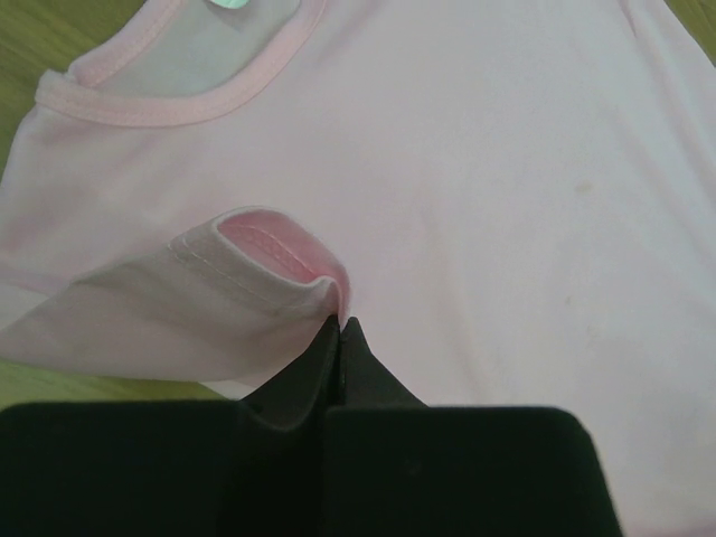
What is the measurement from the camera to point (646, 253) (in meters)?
0.337

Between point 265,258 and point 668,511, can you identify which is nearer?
point 265,258

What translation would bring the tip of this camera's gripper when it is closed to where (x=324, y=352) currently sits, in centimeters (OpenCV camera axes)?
(-0.3, 0.1, -3.9)

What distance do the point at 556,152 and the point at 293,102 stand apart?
0.613ft

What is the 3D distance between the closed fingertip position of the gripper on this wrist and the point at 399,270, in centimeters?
11.6

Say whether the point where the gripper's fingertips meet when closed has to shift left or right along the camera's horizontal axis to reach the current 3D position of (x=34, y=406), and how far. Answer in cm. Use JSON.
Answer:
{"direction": "left", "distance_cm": 2.0}

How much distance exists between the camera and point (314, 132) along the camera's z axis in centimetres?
24.2

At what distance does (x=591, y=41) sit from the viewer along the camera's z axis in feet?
1.049

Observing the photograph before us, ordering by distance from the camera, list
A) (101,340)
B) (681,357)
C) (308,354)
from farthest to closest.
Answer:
(681,357) → (101,340) → (308,354)

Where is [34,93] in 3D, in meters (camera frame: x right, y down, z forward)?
(-0.147, -0.081, 0.195)

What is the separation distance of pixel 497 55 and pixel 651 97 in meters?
0.150

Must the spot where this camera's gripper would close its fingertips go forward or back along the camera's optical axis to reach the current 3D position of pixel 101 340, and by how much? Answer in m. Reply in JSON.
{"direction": "forward", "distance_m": 0.028}

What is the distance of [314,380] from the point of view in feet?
0.300

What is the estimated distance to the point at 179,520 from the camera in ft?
0.095

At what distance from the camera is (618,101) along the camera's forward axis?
1.079 feet

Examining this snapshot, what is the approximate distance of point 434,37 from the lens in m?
0.271

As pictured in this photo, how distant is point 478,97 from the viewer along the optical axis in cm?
28.2

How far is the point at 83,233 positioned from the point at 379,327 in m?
0.157

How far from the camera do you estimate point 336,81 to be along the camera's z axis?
247 mm

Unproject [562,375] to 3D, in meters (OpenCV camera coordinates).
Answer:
(0.141, 0.071, 0.304)

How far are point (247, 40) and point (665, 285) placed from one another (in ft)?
1.146

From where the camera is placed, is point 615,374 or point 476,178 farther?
point 615,374

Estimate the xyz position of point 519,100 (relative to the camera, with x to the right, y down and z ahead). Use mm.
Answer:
(107, -118, 294)

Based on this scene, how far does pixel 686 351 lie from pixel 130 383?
1.319 feet

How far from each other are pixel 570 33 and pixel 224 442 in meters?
0.372

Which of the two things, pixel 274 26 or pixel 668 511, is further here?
pixel 668 511

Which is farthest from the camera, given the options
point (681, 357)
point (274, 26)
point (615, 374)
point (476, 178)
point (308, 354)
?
point (681, 357)
